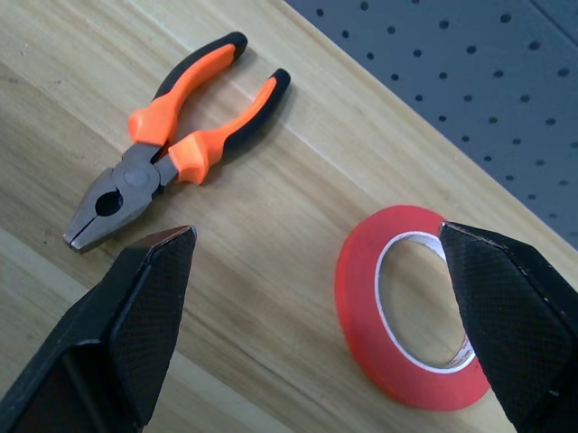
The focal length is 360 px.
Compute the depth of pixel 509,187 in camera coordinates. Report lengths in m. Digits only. 0.299
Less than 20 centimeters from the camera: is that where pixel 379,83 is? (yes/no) no
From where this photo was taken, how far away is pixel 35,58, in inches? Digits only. 6.9
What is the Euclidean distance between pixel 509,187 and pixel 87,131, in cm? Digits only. 31.3
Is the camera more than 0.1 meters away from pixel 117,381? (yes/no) no
